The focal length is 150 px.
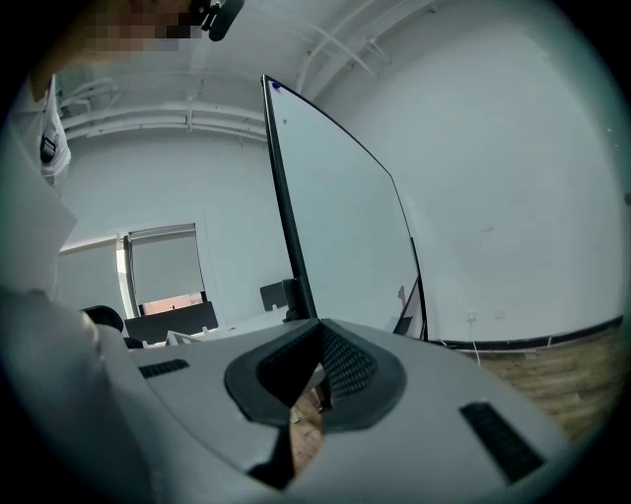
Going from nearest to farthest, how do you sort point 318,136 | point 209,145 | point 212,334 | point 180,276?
point 318,136 → point 212,334 → point 180,276 → point 209,145

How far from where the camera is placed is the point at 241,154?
1.58 m

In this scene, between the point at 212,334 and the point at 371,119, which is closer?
the point at 212,334

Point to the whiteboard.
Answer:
(344,226)

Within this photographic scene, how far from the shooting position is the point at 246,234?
1545mm

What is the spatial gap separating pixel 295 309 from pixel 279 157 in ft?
0.84

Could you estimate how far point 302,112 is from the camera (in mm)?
343

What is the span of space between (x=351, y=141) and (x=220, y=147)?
1.76 meters

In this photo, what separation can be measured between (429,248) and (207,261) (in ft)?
6.78

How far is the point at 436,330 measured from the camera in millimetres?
1100

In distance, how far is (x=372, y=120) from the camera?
124.6 cm

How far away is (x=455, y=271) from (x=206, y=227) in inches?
91.32

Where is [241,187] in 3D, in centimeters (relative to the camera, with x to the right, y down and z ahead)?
(-89.9, -71.9, 155.2)

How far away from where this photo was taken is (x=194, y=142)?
124.0cm

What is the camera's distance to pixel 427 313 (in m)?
1.16

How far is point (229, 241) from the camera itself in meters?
1.43

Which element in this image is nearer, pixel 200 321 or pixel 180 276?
pixel 200 321

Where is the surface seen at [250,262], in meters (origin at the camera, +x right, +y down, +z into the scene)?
(-0.731, 0.145, 1.533)
